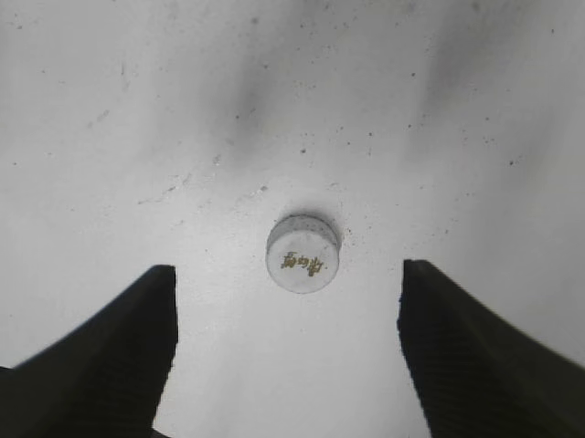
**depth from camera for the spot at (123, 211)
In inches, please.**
About 7.0 in.

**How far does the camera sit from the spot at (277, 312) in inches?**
About 7.5 in.

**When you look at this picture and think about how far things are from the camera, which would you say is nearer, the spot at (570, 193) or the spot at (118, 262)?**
The spot at (570, 193).

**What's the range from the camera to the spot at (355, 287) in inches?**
About 7.2 in.

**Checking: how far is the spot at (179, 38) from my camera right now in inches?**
About 6.0 in.

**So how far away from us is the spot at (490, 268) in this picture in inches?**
About 6.9 in.

